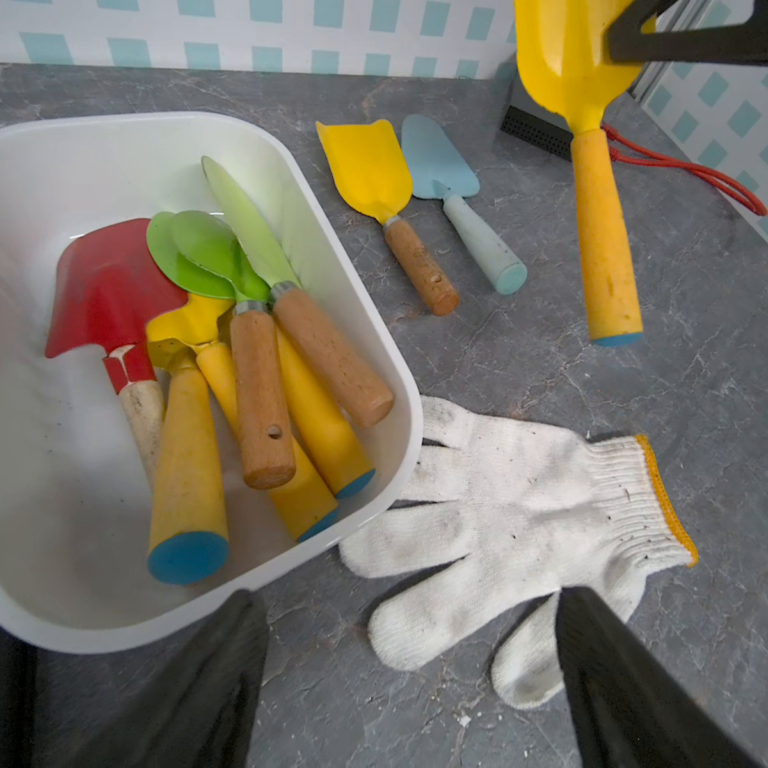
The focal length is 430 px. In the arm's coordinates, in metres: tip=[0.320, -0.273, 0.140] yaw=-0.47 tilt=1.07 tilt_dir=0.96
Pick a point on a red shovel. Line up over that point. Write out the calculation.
Red shovel: pixel (114, 292)
Where the gripper would land: (337, 645)
Gap right in the image ≈ -0.130 m
Gap up in the image ≈ 0.144 m
Image right, in the arm's axes = (cos(yaw), sin(yaw)) = (cos(-0.47), sin(-0.47)) = (0.892, -0.453)
Image up, in the arm's axes = (-sin(yaw), cos(yaw)) = (0.453, 0.892)
Move = gap right × image right + gap up × image up = -0.130 × (0.892, -0.453) + 0.144 × (0.453, 0.892) = (-0.051, 0.187) m
Goal = tip + move = (0.320, -0.273) + (-0.051, 0.187) = (0.269, -0.086) m
Distance to move = √((-0.051)² + 0.187²) = 0.194 m
Lined up to begin with (within 0.02 m)? 0.194 ≥ 0.02, so no
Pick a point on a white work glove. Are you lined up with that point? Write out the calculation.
White work glove: pixel (550, 513)
Where the gripper would land: (337, 645)
Gap right in the image ≈ 0.116 m
Gap up in the image ≈ 0.062 m
Image right, in the arm's axes = (cos(yaw), sin(yaw)) = (cos(-0.47), sin(-0.47)) = (0.892, -0.453)
Image up, in the arm's axes = (-sin(yaw), cos(yaw)) = (0.453, 0.892)
Move = gap right × image right + gap up × image up = 0.116 × (0.892, -0.453) + 0.062 × (0.453, 0.892) = (0.132, 0.003) m
Goal = tip + move = (0.320, -0.273) + (0.132, 0.003) = (0.452, -0.270) m
Distance to move = √(0.132² + 0.003²) = 0.132 m
Lined up (within 0.02 m)? 0.132 ≥ 0.02, so no
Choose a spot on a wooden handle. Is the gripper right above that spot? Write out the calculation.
Wooden handle: pixel (422, 267)
Where the gripper would land: (337, 645)
Gap right in the image ≈ 0.037 m
Gap up in the image ≈ 0.205 m
Image right, in the arm's axes = (cos(yaw), sin(yaw)) = (cos(-0.47), sin(-0.47)) = (0.892, -0.453)
Image up, in the arm's axes = (-sin(yaw), cos(yaw)) = (0.453, 0.892)
Move = gap right × image right + gap up × image up = 0.037 × (0.892, -0.453) + 0.205 × (0.453, 0.892) = (0.126, 0.166) m
Goal = tip + move = (0.320, -0.273) + (0.126, 0.166) = (0.446, -0.107) m
Distance to move = √(0.126² + 0.166²) = 0.208 m
Lined up (within 0.02 m)? 0.208 ≥ 0.02, so no
